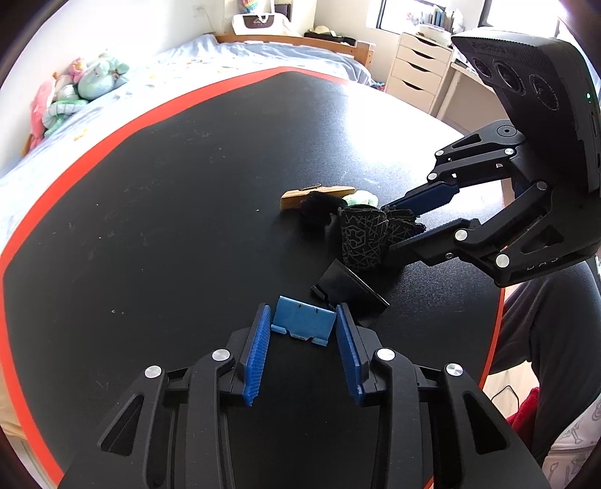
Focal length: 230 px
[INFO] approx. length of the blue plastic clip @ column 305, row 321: 3.1 cm
